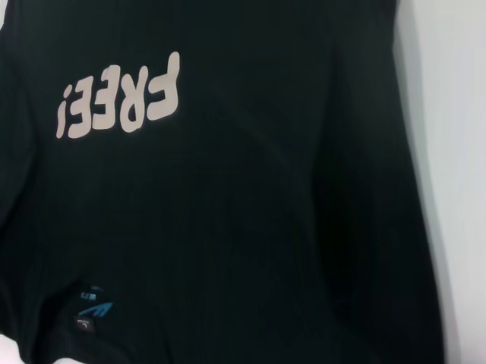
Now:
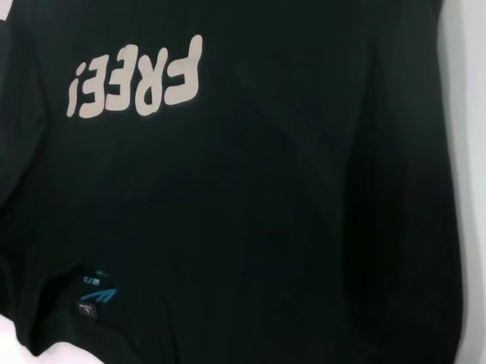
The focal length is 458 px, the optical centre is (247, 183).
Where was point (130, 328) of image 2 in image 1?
[127, 339]
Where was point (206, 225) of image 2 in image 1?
[192, 234]
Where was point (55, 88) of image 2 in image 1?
[44, 111]
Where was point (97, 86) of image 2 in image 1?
[84, 106]
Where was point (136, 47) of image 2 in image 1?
[118, 67]
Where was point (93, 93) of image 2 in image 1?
[80, 114]
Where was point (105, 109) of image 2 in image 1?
[92, 128]
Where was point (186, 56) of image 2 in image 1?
[165, 73]
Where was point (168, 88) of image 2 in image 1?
[150, 104]
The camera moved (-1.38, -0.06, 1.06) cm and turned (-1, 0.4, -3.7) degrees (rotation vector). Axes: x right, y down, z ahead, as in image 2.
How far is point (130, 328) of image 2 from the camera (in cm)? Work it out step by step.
Match in image 1: (127, 339)
Lens distortion: small
With the camera's turn undone = (127, 339) rotated by (1, -0.4, 3.7) degrees = (115, 322)
Parallax in x = 115 − 130 = -15 px
Pixels from centre = 115 − 247 = -132 px
Depth = (focal length × move right − pixels from centre × move ahead) ÷ parallax = (458 × (-1.38) − (-132) × 1.06) ÷ (-15) = (-632.04 − (-139.92)) ÷ (-15) = -492.12 ÷ (-15) = 32.8 cm
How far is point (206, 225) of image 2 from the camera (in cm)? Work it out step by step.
Match in image 1: (192, 234)
Lens distortion: small
With the camera's turn undone = (192, 234) rotated by (1, -0.4, 3.7) degrees = (186, 222)
Parallax in x = 186 − 206 = -20 px
Pixels from centre = 186 − 247 = -61 px
Depth = (focal length × move right − pixels from centre × move ahead) ÷ parallax = (458 × (-1.38) − (-61) × 1.06) ÷ (-20) = (-632.04 − (-64.66)) ÷ (-20) = -567.38 ÷ (-20) = 28.4 cm
